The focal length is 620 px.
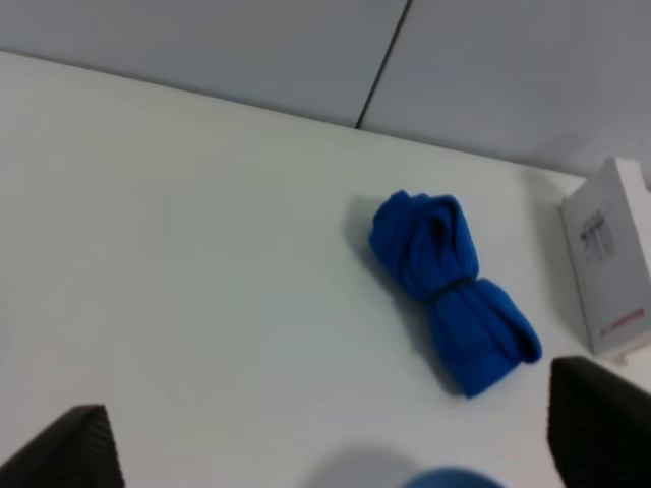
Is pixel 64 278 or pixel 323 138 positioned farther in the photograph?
pixel 323 138

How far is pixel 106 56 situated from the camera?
51.8 centimetres

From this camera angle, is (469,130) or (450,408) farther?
(469,130)

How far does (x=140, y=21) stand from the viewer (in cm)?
49.5

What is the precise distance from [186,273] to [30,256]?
0.103 metres

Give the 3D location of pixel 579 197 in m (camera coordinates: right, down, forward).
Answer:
(0.227, -0.038, 0.555)

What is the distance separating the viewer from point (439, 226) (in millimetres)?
445

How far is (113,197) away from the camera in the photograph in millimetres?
461

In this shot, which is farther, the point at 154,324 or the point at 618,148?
the point at 618,148

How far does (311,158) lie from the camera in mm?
541

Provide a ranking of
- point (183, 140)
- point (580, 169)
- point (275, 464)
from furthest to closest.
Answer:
point (580, 169) → point (183, 140) → point (275, 464)

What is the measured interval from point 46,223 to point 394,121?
1.015 ft

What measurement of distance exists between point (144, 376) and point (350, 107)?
0.299 meters

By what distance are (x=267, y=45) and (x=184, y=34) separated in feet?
0.219

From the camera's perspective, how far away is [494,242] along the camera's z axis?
21.60 inches

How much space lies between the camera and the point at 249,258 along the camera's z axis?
46.7 centimetres

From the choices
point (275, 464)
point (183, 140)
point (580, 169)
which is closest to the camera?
point (275, 464)

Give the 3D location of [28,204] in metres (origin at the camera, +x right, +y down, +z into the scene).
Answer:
(-0.207, -0.025, 0.439)

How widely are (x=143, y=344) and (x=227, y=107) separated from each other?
0.760 ft

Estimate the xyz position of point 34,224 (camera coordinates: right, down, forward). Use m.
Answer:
(-0.200, -0.011, 0.432)

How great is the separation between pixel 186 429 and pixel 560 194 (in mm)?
416

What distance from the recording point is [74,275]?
42.1cm

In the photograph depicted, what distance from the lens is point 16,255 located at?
0.416m
